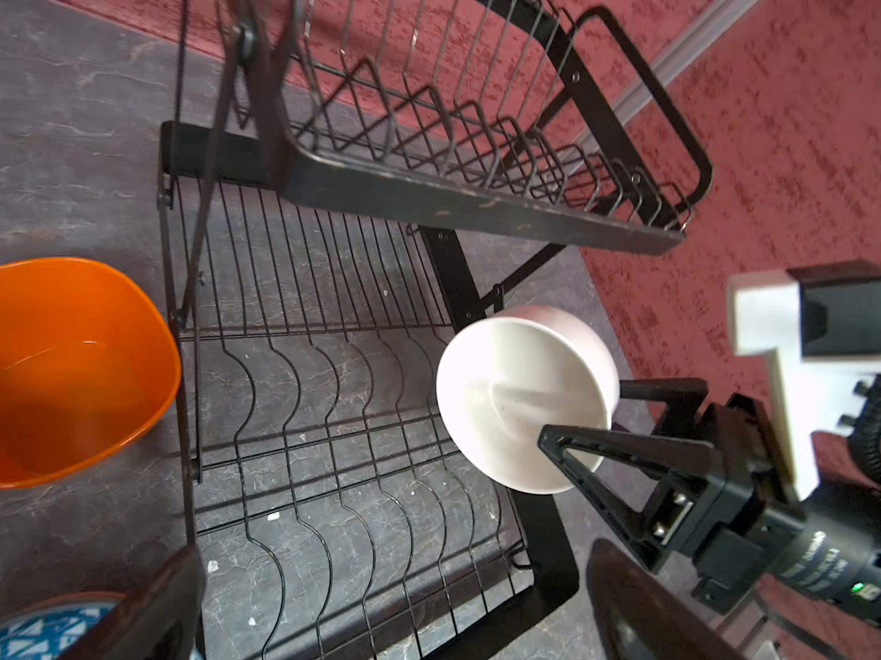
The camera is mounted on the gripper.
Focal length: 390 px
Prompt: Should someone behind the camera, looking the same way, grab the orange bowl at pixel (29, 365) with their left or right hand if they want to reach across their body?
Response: Right

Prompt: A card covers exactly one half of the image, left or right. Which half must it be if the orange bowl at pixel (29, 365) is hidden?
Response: Left

